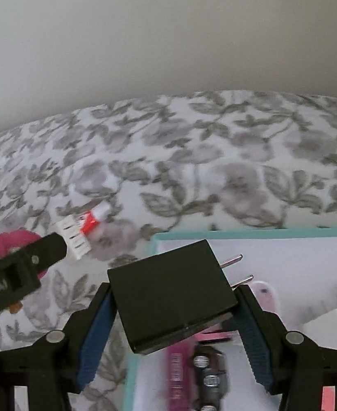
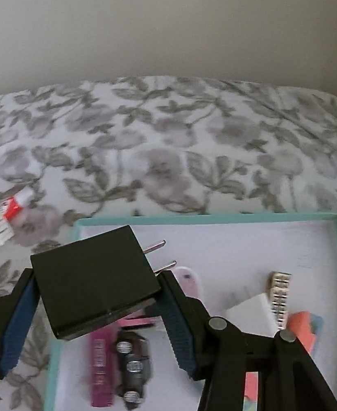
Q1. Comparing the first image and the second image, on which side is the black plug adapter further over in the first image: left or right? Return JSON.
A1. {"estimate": "right"}

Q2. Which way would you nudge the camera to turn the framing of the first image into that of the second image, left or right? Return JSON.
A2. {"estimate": "right"}

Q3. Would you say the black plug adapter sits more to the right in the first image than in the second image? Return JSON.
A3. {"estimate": "yes"}

